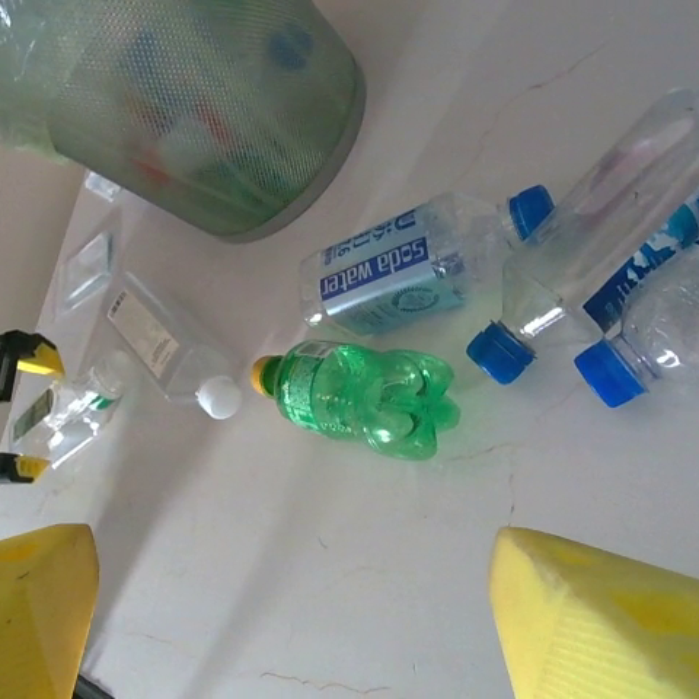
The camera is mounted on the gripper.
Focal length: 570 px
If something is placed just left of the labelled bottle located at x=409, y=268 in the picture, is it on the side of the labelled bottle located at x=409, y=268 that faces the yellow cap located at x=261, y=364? yes
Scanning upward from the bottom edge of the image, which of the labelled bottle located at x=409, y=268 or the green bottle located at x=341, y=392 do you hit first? the green bottle
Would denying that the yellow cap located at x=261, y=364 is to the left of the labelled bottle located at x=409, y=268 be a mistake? yes
